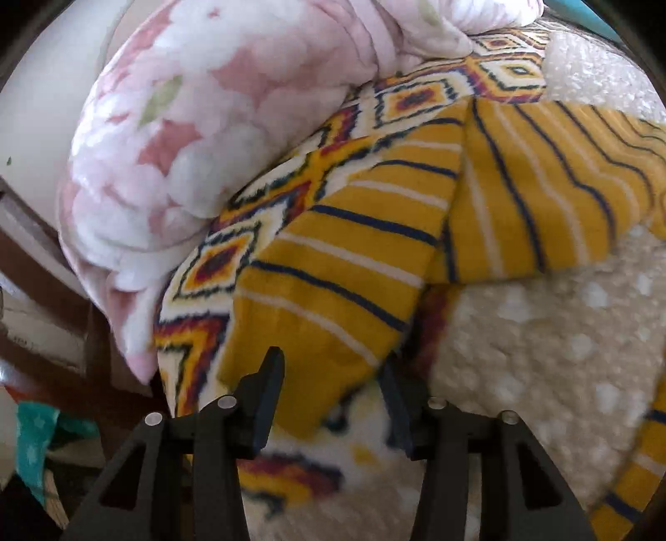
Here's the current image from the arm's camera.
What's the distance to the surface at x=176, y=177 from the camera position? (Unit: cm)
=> The range from the camera to the surface at x=176, y=177 is 16.9 cm.
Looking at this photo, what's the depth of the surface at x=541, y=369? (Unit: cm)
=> The surface at x=541, y=369 has a depth from the camera of 7.3 cm.
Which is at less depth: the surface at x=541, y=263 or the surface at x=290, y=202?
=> Looking at the surface at x=541, y=263 and the surface at x=290, y=202, the camera sits closer to the surface at x=541, y=263.
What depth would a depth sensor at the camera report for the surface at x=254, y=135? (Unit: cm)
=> Seen from the camera, the surface at x=254, y=135 lies at a depth of 18.2 cm.
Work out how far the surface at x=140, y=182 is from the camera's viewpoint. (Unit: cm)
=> The surface at x=140, y=182 has a depth from the camera of 15.7 cm.
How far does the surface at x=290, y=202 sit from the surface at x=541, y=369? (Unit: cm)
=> Between the surface at x=541, y=369 and the surface at x=290, y=202, the distance is 19.8 cm.
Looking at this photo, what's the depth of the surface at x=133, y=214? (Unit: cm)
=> The estimated depth of the surface at x=133, y=214 from the camera is 16.9 cm.
